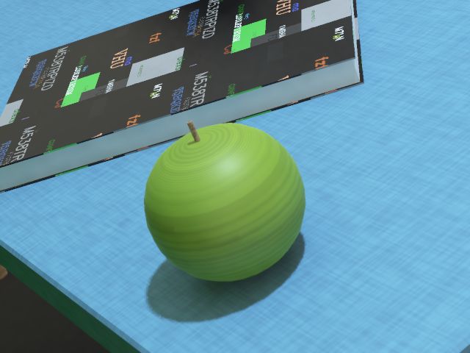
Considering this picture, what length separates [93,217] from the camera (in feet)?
2.067

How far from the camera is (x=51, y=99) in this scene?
0.746 metres

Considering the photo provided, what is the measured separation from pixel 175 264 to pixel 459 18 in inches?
10.15

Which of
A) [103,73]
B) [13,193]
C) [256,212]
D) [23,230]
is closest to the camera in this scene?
[256,212]

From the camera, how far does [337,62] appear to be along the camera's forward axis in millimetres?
641

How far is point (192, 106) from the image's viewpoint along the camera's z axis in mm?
661

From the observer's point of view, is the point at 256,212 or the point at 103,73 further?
the point at 103,73

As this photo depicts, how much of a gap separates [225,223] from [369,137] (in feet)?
0.443

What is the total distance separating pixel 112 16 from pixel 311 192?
37.1cm

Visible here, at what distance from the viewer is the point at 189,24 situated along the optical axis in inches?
30.28

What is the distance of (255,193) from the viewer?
49.0 cm

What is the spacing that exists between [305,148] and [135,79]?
6.32 inches

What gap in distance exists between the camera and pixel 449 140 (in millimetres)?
564

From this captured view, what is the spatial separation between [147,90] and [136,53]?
65 mm

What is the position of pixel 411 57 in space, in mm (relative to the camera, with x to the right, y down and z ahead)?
(100, -67, 652)

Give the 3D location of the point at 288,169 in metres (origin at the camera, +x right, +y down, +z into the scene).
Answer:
(0.023, -0.003, 0.505)

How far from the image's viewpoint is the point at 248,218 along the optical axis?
0.489 m

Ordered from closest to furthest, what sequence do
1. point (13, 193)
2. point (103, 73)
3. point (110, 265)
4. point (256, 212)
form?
1. point (256, 212)
2. point (110, 265)
3. point (13, 193)
4. point (103, 73)

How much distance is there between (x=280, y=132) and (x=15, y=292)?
1534mm

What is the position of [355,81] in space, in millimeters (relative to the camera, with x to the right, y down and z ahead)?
(68, -53, 648)

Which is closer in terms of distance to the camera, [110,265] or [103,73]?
[110,265]

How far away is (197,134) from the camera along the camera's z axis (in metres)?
0.506

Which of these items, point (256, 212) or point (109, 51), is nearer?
point (256, 212)
